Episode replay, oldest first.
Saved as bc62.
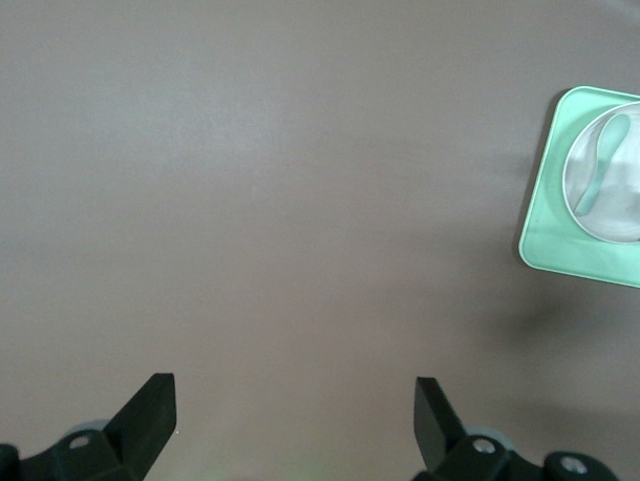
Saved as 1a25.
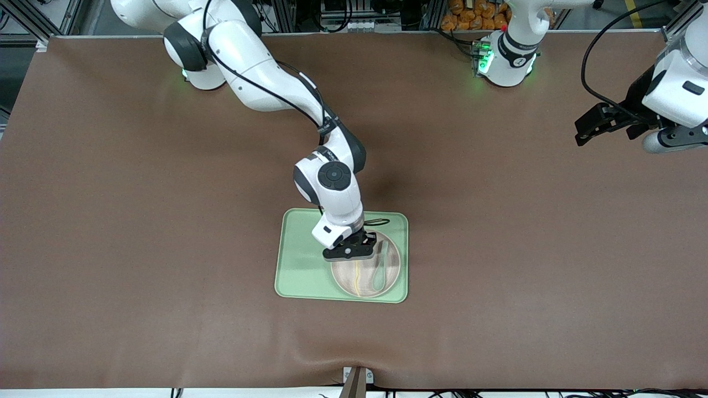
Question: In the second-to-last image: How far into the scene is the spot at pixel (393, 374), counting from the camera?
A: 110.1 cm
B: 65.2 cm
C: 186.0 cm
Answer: B

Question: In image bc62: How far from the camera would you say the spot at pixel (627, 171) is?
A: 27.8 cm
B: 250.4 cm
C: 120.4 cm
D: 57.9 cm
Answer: D

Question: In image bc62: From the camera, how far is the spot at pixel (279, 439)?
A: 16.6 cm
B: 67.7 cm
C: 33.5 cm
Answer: B

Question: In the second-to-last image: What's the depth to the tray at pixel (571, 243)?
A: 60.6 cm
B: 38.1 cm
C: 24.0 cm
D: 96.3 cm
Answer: A

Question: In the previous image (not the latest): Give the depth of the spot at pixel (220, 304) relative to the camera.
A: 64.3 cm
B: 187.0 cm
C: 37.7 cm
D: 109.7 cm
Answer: A

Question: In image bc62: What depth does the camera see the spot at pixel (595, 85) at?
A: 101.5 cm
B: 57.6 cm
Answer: B

